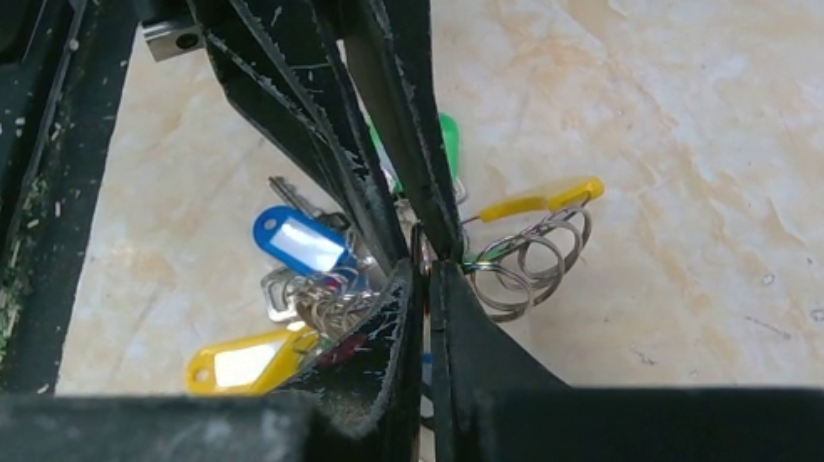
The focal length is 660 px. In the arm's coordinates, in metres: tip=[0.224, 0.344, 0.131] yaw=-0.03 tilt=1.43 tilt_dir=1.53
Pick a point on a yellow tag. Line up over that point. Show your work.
Yellow tag: pixel (252, 365)
Going straight down, the gripper lands at: (418, 404)
Gap right in the picture: about -0.065 m
Gap up in the picture: about 0.014 m
Picture right, in the arm's axes = (cos(yaw), sin(yaw)) = (cos(-0.03), sin(-0.03)) = (1.000, -0.030)
Picture up, in the arm's axes = (-sin(yaw), cos(yaw)) = (0.030, 1.000)
Move = gap right * picture right + gap up * picture up = -0.065 * (1.000, -0.030) + 0.014 * (0.030, 1.000) = (-0.065, 0.016) m
Target = tip + move = (0.224, 0.344) + (-0.065, 0.016) = (0.159, 0.360) m
Distance to move = sqrt((-0.065)^2 + 0.016^2) = 0.067 m
Lined up to begin with (within 0.02 m)? 0.067 >= 0.02, so no
